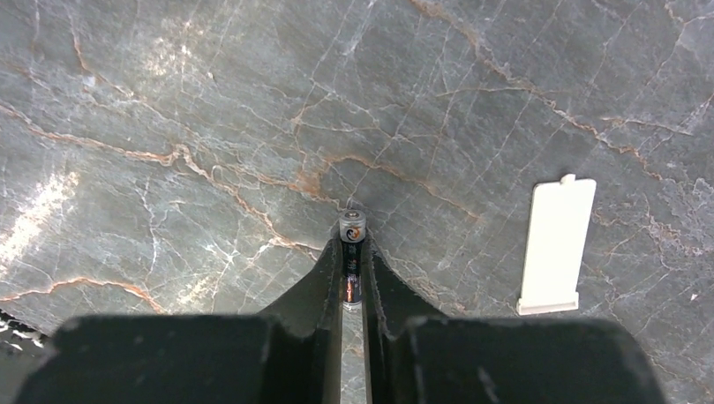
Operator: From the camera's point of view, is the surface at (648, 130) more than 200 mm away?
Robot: No.
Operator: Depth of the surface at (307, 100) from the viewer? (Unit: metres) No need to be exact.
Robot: Its depth is about 0.13 m.
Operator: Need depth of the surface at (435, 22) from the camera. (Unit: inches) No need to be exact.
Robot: That's 5 in.
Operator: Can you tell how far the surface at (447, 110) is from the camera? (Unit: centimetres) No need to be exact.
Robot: The surface at (447, 110) sits about 13 cm away.
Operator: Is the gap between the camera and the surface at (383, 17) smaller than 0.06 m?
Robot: No.
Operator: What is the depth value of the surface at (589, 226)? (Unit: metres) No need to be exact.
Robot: Its depth is about 0.15 m.
